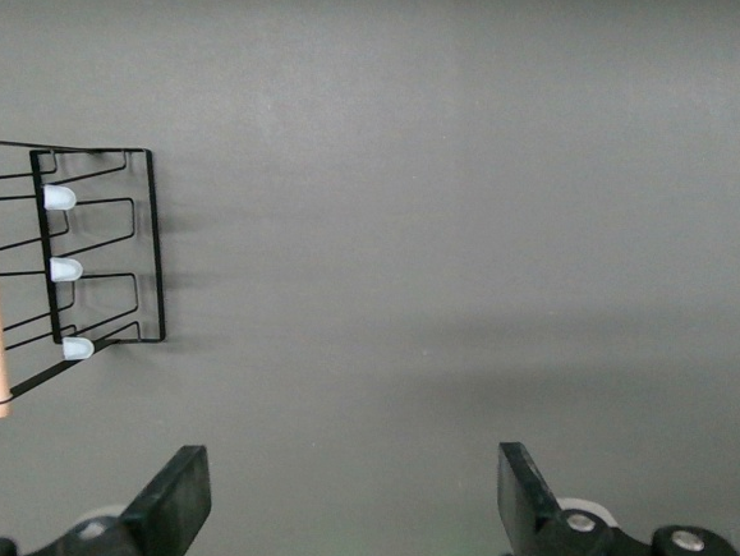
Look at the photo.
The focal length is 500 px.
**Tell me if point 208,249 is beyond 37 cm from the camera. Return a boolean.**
True

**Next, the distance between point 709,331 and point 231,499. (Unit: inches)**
24.8 in

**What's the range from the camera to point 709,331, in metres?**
0.577 m

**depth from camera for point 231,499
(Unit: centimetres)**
63.7 cm

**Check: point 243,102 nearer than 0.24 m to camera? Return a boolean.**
False

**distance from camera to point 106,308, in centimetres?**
60.2 cm

